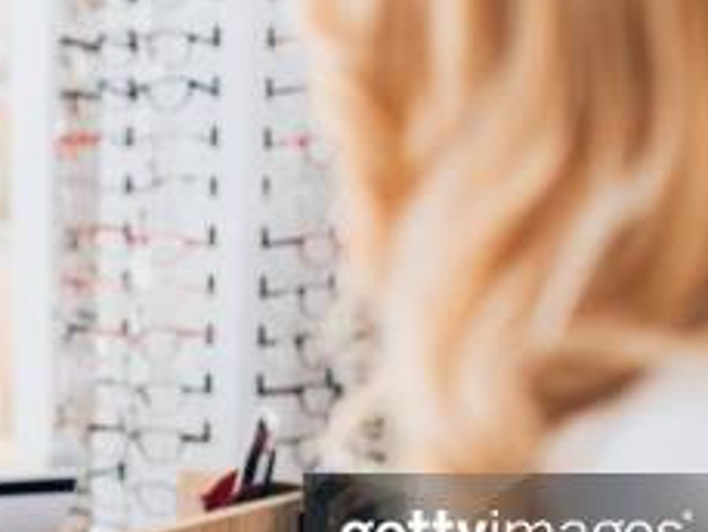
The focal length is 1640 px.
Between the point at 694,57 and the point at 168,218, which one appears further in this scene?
the point at 168,218

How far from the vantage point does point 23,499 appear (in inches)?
50.5

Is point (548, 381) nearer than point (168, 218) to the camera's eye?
Yes

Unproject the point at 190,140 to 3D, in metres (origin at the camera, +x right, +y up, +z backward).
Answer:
(-0.28, 0.21, -2.81)

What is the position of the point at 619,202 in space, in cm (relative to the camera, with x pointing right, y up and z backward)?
(10, 2, -63)

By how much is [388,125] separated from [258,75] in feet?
6.92

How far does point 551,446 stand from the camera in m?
0.65

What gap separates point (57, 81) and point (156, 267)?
456 millimetres

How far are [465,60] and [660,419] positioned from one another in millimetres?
161

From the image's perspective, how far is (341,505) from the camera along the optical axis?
1.36 meters

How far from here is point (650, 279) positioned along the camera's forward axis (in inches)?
24.8

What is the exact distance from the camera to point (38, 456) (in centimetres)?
309

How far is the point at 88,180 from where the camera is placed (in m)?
3.11

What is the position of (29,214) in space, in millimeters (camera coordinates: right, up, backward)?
(-612, 98, -3067)

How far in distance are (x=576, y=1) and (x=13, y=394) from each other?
8.79ft

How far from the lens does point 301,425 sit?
287 cm

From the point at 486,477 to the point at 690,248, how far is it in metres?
0.14

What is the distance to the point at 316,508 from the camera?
1729 millimetres

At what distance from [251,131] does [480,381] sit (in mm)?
2177

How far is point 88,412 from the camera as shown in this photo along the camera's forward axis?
3.13 metres
